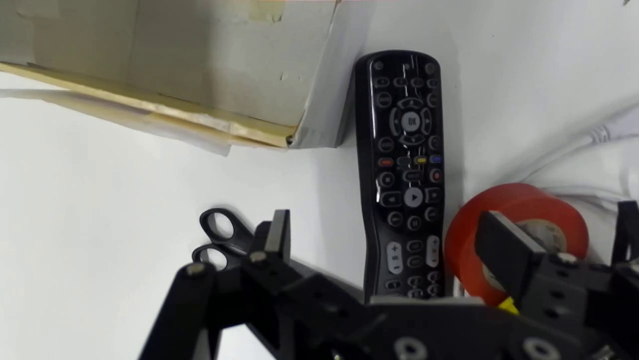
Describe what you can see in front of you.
A black remote control lies on a white surface, with a red roll of tape to its right and black-handled scissors to its left. An open cardboard box is at the top left, and some white cable is on the right. Parts of your black gripper cover the bottom of the view.

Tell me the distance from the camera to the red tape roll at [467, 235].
6.7 inches.

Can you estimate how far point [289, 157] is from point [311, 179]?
0.9 inches.

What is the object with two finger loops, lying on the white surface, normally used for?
It is normally used for cutting things such as paper or tape.

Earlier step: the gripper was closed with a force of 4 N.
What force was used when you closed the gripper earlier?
4 N

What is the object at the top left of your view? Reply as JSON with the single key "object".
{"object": "open cardboard box"}

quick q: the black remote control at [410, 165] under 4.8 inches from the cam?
No.

